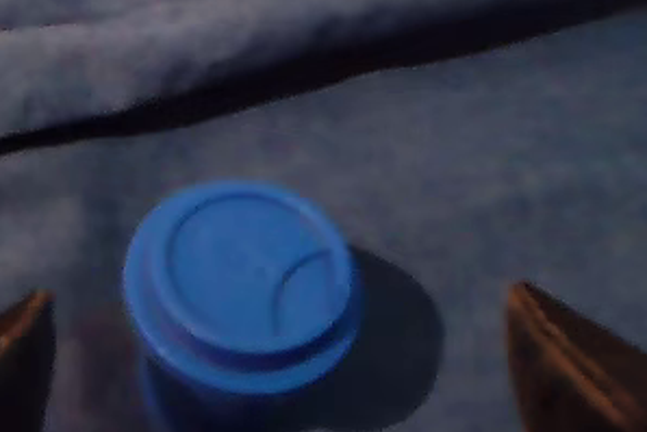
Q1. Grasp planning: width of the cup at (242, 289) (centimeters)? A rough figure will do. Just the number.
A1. 3

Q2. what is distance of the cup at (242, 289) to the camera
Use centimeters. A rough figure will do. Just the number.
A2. 14

